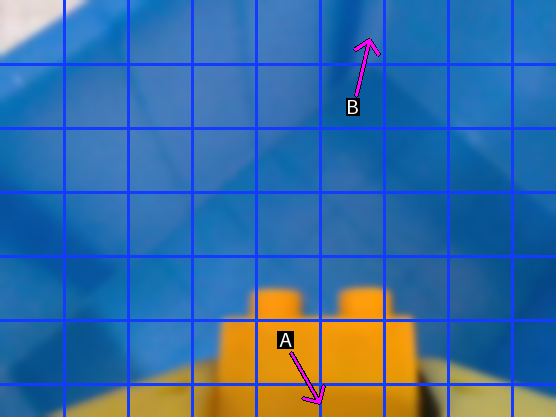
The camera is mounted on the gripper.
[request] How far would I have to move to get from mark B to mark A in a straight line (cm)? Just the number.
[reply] 18
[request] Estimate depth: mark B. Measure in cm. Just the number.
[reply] 22
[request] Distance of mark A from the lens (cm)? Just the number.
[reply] 8
